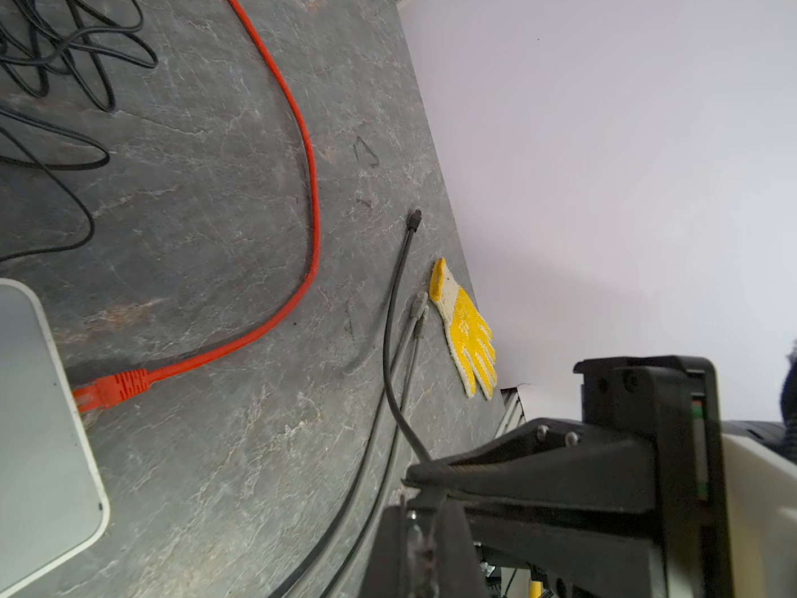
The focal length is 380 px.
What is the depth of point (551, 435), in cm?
15.7
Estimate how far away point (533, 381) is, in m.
0.74
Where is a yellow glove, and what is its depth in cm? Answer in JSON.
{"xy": [467, 330], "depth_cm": 57.2}
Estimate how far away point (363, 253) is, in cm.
39.3
